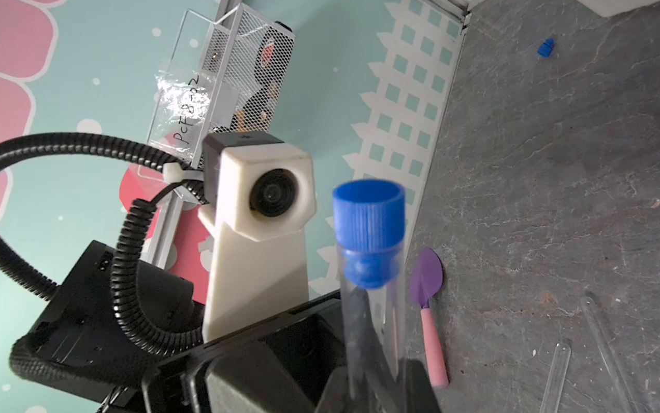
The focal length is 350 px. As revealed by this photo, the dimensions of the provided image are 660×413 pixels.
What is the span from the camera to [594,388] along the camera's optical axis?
0.989 feet

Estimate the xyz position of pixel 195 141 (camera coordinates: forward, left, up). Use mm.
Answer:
(547, 195, 91)

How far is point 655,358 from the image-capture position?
0.263 meters

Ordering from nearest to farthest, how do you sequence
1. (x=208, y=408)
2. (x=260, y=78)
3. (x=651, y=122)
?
(x=208, y=408), (x=651, y=122), (x=260, y=78)

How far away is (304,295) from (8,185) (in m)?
0.599

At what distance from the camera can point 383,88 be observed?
70.3cm

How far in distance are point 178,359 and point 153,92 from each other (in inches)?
21.55

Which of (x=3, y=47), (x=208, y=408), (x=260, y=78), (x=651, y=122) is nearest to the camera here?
(x=208, y=408)

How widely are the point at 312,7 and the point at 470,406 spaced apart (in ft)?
2.169

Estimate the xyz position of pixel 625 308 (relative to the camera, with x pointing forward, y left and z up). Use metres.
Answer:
(0.291, -0.274, -0.088)

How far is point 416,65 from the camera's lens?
28.26 inches

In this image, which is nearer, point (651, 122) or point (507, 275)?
point (651, 122)

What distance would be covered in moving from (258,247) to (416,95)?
0.654 metres

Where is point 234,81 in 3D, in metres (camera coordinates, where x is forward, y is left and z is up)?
(0.493, 0.126, 0.160)

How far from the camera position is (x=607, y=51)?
14.21 inches

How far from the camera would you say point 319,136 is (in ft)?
2.232

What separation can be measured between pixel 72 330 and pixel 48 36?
0.553 metres

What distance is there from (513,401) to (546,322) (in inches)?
3.71

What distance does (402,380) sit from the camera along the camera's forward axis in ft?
0.258

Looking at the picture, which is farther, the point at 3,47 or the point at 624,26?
the point at 3,47

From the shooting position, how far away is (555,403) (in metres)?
0.333

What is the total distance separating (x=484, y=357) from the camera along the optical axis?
0.432 metres

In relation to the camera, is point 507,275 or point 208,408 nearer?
point 208,408
